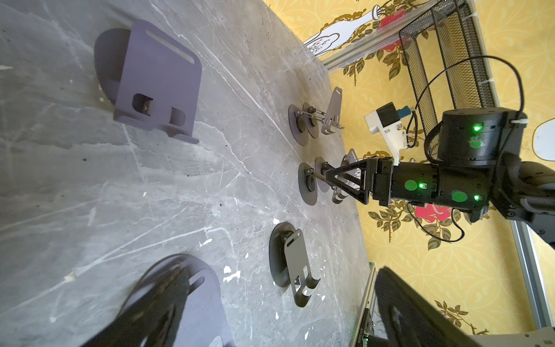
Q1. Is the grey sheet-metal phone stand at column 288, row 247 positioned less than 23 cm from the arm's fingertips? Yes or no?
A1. Yes.

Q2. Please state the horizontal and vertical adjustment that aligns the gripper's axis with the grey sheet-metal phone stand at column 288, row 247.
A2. 1.3 cm right, 12.4 cm down.

